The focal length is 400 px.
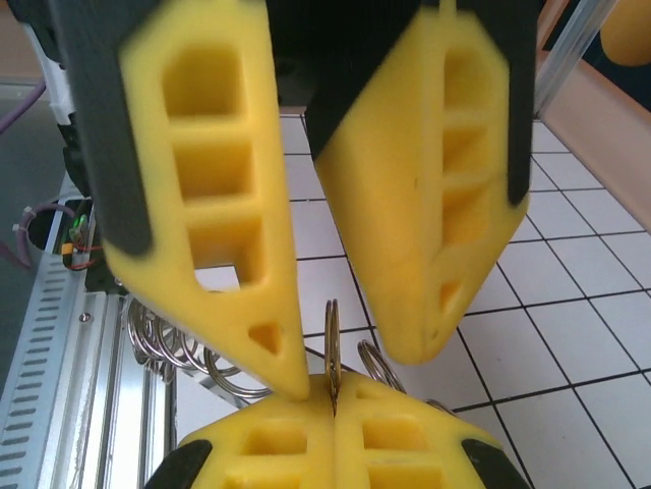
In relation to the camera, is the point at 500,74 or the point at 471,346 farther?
the point at 471,346

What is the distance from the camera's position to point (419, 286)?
0.073m

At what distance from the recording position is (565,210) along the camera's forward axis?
0.625 metres

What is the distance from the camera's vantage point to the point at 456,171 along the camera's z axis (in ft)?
0.255

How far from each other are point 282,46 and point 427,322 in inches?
2.84

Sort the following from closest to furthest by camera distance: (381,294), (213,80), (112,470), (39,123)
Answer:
(213,80)
(381,294)
(112,470)
(39,123)

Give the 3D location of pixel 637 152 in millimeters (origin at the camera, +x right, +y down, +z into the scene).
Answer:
(529, -163, 674)

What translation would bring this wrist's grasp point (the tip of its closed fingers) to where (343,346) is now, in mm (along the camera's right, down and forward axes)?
(16, 66, 318)

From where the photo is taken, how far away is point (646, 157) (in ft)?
2.167

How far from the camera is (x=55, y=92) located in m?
0.332

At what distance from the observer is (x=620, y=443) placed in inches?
15.44

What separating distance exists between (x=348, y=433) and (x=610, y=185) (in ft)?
2.680

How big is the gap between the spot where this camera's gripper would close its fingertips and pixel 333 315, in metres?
0.021

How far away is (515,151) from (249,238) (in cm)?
5.2

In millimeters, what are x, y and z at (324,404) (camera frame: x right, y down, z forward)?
(0, 29, 75)

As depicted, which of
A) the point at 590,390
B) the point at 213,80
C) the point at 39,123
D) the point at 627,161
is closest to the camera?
the point at 213,80

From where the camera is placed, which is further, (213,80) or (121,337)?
(121,337)

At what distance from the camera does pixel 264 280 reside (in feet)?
0.199

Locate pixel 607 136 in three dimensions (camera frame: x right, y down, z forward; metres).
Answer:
(0.513, -0.204, 0.721)

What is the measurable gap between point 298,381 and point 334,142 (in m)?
0.061

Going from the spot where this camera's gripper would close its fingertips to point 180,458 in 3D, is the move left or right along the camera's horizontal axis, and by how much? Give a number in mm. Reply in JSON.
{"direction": "left", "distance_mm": 24}

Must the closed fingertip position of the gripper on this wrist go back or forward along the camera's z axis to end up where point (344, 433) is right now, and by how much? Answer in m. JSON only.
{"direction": "back", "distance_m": 0.028}

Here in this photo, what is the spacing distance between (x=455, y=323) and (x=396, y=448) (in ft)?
0.083

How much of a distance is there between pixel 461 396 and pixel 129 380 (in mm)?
313

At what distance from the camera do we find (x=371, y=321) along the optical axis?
0.436 meters

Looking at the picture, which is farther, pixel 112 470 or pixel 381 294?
pixel 112 470

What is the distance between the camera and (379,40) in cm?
7.6
